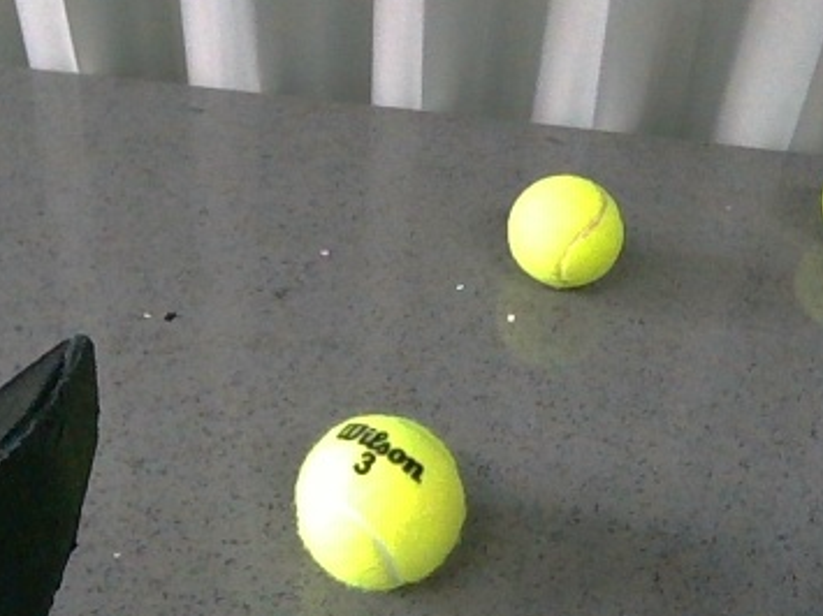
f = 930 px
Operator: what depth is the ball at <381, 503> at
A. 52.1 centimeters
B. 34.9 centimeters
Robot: B
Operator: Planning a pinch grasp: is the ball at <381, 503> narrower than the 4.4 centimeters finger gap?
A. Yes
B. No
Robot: B
